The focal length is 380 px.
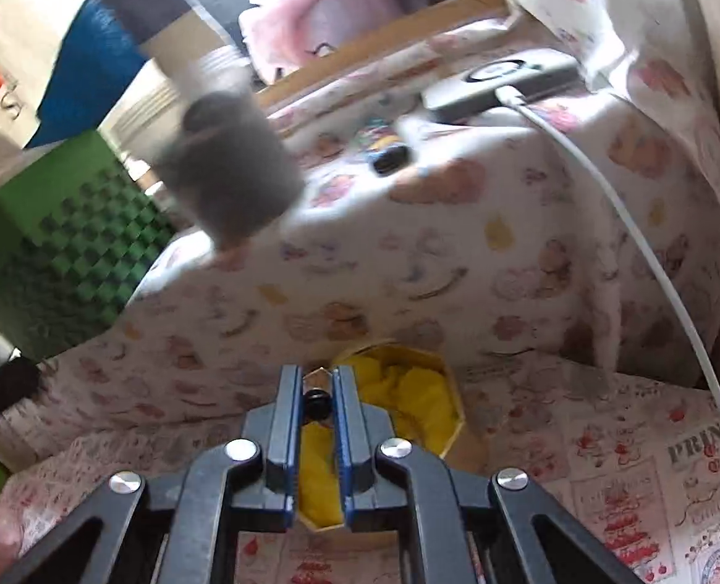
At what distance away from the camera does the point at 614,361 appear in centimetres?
20.1

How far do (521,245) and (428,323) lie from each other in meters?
0.075

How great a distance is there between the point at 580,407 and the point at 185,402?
1.040 ft

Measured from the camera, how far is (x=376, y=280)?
0.663 feet

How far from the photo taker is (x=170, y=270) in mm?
234

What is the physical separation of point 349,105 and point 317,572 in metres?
0.306

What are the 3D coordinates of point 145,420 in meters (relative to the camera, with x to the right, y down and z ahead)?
(-0.228, 0.143, 0.345)

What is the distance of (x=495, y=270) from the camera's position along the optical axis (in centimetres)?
19.4

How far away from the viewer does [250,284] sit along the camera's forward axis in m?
0.215

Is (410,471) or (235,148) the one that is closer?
(410,471)

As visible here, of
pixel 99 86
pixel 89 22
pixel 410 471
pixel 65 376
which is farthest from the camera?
pixel 65 376

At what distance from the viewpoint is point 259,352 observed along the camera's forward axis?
0.837 feet

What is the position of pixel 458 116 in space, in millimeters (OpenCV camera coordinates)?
(56, -94, 186)

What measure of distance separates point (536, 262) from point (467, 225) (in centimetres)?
4.9

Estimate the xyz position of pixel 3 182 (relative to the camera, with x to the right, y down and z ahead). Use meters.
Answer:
(-0.232, -0.071, 0.158)

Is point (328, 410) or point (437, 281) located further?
point (437, 281)

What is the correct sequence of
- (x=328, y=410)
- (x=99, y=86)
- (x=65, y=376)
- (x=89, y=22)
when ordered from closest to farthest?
(x=328, y=410) → (x=89, y=22) → (x=99, y=86) → (x=65, y=376)

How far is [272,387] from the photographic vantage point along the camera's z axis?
0.280 meters

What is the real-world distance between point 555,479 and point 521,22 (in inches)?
11.54

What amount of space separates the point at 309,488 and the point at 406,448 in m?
0.146

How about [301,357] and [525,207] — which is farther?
[301,357]

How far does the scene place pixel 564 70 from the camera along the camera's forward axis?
16.0 cm

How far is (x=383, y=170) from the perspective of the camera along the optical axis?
0.188m
